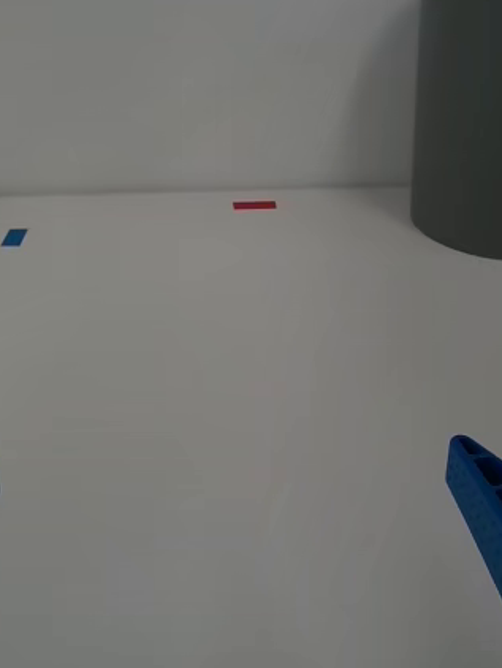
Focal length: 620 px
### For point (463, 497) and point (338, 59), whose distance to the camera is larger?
point (338, 59)

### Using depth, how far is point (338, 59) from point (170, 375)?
382 mm

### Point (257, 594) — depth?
300 mm

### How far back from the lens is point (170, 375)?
424 mm

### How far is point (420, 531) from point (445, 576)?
26 mm

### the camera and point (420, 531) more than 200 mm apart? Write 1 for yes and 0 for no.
1

